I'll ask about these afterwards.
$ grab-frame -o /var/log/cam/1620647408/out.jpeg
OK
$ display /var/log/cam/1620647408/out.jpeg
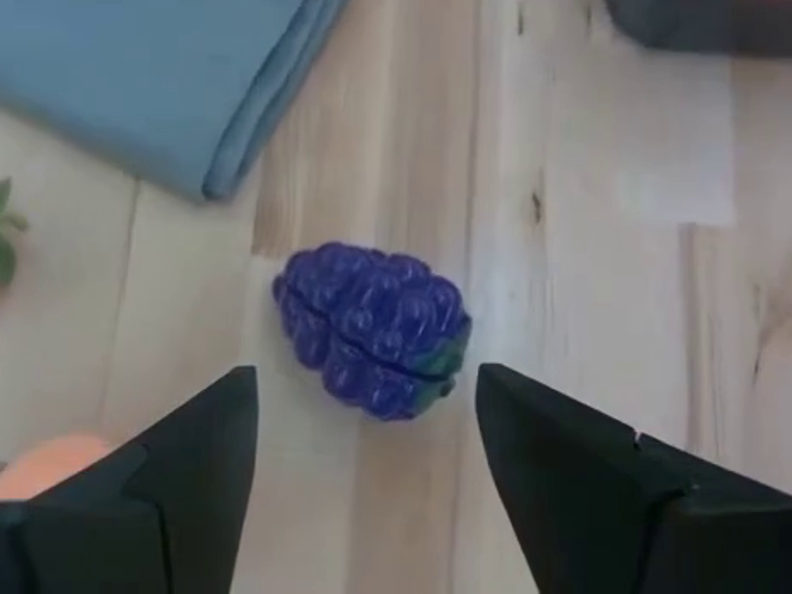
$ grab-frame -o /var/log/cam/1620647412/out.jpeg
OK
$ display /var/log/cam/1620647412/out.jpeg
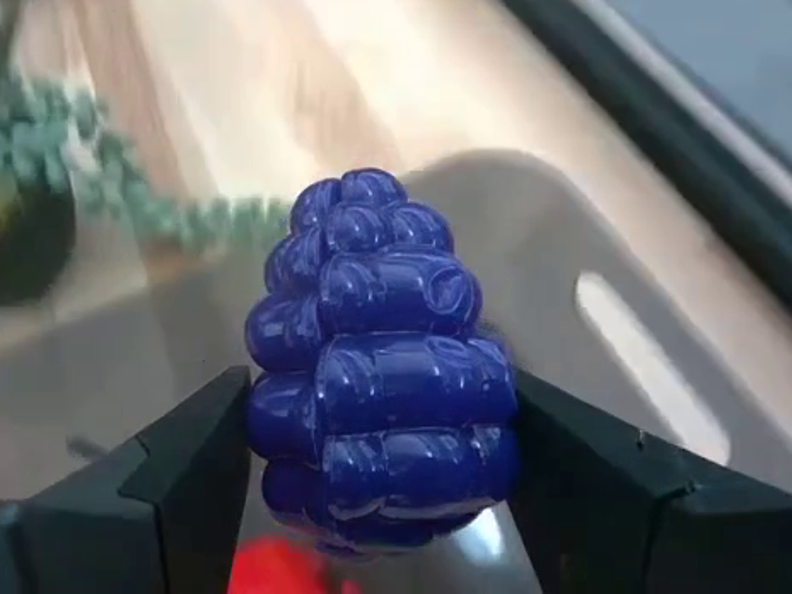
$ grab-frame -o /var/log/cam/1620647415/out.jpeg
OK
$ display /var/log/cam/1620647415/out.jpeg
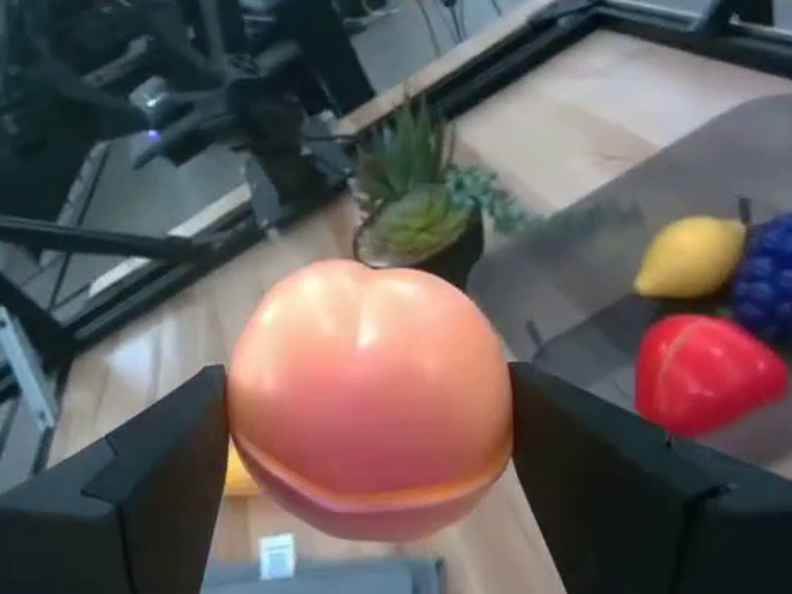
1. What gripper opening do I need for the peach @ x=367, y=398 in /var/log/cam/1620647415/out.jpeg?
4.8 cm
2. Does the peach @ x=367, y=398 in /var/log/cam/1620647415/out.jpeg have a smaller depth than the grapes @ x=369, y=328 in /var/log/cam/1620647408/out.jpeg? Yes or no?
Yes
